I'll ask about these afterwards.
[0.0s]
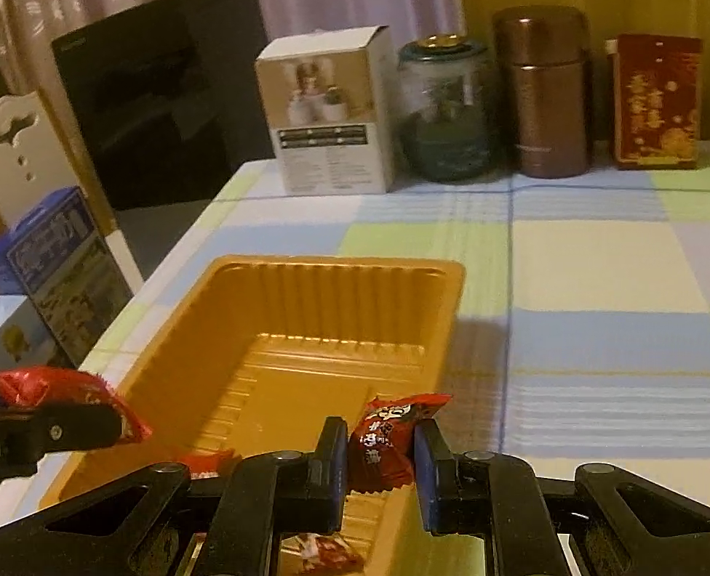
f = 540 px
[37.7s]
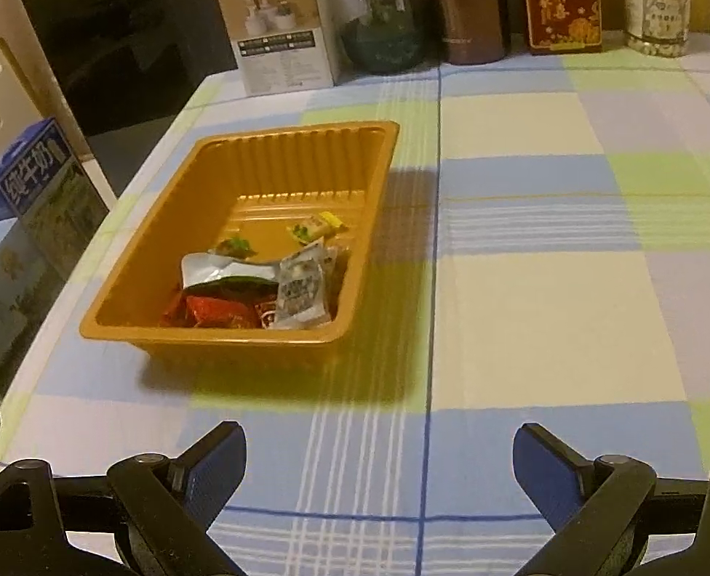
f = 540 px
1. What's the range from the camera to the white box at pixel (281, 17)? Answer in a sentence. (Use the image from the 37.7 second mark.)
In camera coordinates, the white box at pixel (281, 17) has a depth of 65.9 centimeters.
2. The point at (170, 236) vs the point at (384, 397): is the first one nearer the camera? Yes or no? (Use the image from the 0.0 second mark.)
No
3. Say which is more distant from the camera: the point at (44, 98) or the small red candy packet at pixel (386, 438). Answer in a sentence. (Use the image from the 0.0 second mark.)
For the point at (44, 98) versus the small red candy packet at pixel (386, 438), the deeper object is the point at (44, 98).
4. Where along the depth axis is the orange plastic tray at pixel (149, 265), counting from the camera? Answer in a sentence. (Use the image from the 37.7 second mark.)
In camera coordinates, the orange plastic tray at pixel (149, 265) has a depth of 44.4 centimeters.
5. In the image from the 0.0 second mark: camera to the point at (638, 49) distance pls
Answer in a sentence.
The distance between the lens and the point at (638, 49) is 49.6 centimeters.
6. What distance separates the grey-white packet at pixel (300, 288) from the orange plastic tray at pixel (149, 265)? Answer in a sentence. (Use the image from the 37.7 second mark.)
A string stretched from the grey-white packet at pixel (300, 288) to the orange plastic tray at pixel (149, 265) would measure 14.7 centimeters.
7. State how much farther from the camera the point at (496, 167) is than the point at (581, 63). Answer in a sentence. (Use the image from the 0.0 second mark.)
How much farther the point at (496, 167) is than the point at (581, 63) from the camera: 11.6 centimeters.
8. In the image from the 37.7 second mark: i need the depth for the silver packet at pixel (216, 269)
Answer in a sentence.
Seen from the camera, the silver packet at pixel (216, 269) lies at a depth of 44.1 centimeters.
